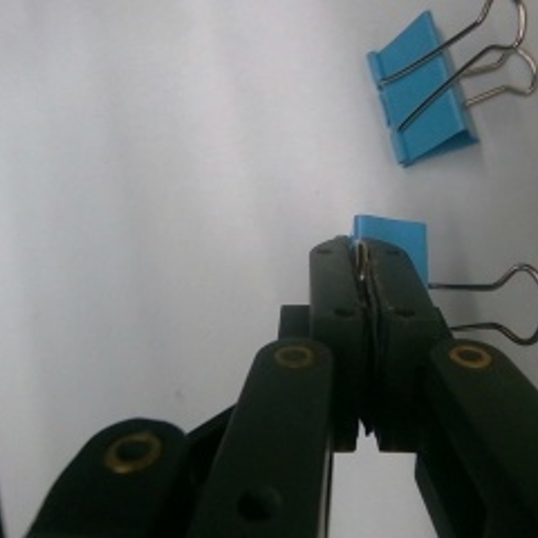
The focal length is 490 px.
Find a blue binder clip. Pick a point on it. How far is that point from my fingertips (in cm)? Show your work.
Where the fingertips would meet: pixel (353, 297), depth ≈ 11.2 cm
Blue binder clip: pixel (427, 104), depth ≈ 15.4 cm
Ahead = object depth − fingertip depth = 15.4 − 11.2 = 4.2 cm
Right of the fingertips ≈ 2.7 cm
Down from the fingertips ≈ -5.9 cm
Distance = √(ahead² + right² + down²) = √(4.2² + 2.7² + (-5.9)²) = 7.7 cm
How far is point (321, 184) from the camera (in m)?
0.17
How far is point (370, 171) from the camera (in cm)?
17.2
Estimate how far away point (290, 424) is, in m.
0.06
